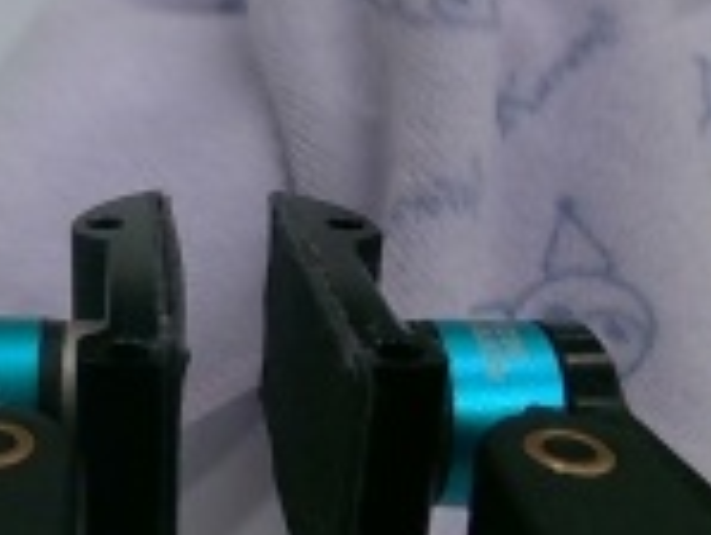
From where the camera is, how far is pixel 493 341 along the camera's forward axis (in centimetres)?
8.9

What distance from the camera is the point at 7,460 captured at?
0.217ft

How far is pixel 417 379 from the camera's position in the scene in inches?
3.22

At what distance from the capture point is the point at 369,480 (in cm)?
8.3
